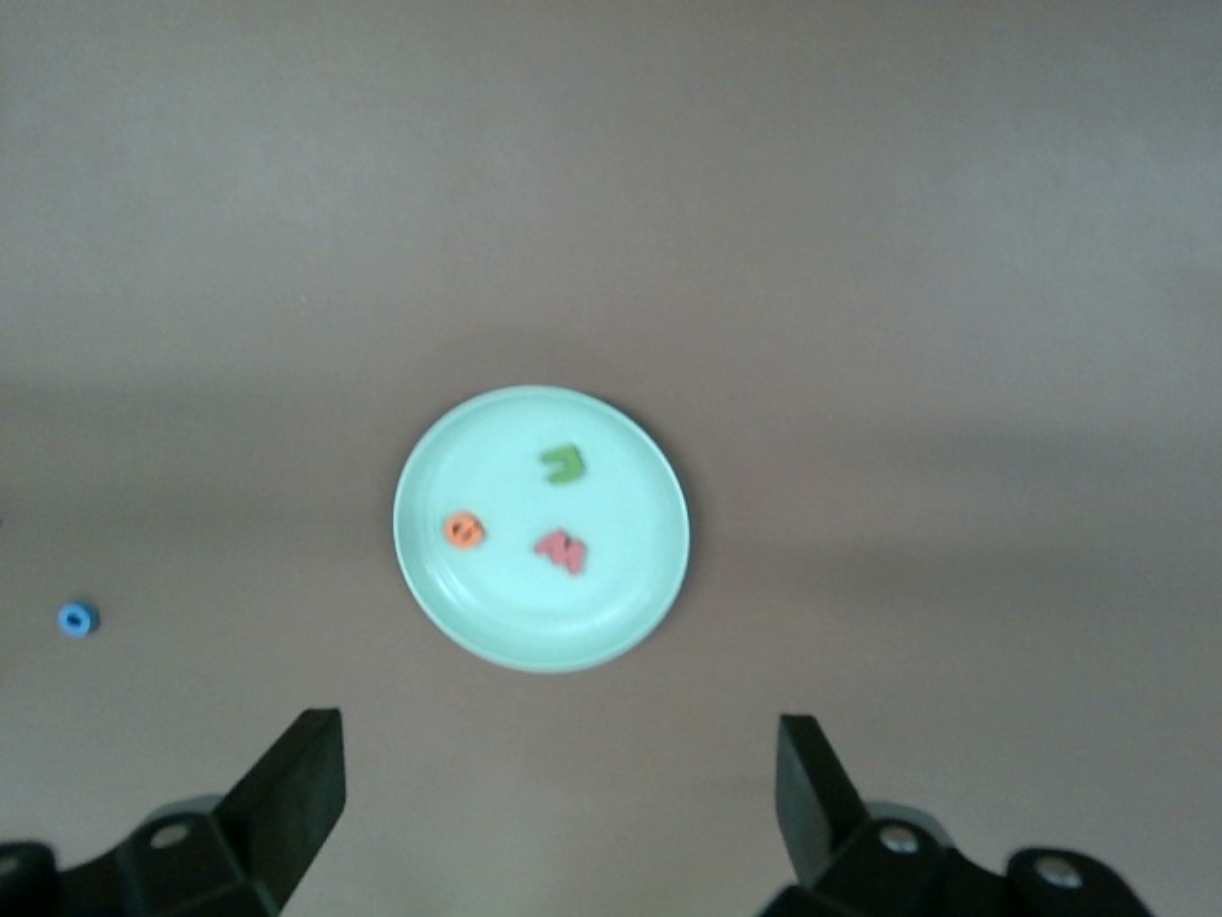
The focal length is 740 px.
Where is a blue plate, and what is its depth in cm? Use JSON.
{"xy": [541, 511], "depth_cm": 51.0}
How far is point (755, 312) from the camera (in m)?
0.472
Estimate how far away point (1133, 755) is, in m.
0.529
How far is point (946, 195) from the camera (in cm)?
44.8
